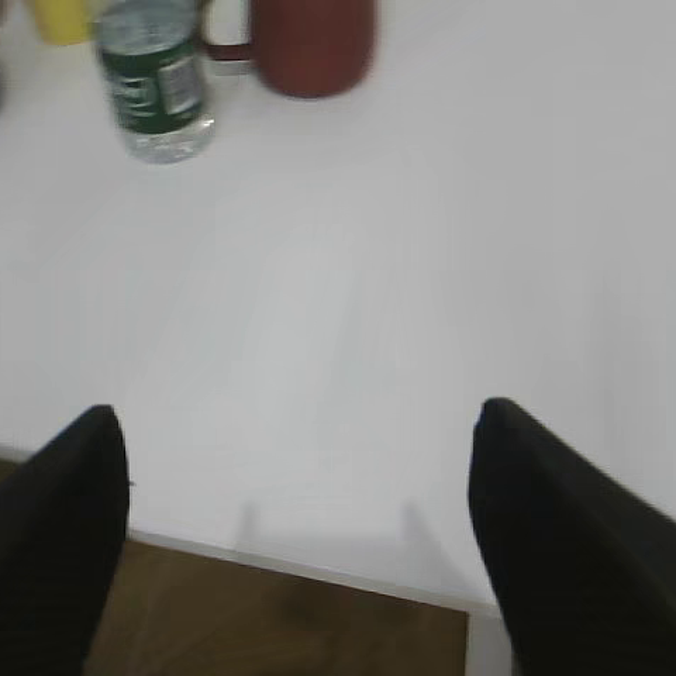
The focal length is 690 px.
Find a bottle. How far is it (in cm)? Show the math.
Position in the image: (144, 35)
Endpoints: (108, 85), (200, 70)
Size in pixels = sqrt((200 - 108)^2 + (85 - 70)^2) = 93 px
Physical size: about 4.9 cm
Depth = focal length * physical size / size in pixels = 690 * 4.9 / 93 = 36.4 cm
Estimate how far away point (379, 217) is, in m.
0.38
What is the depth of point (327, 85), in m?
0.43
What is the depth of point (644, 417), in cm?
30.0
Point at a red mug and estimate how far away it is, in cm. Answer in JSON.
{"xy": [310, 48], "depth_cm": 41.0}
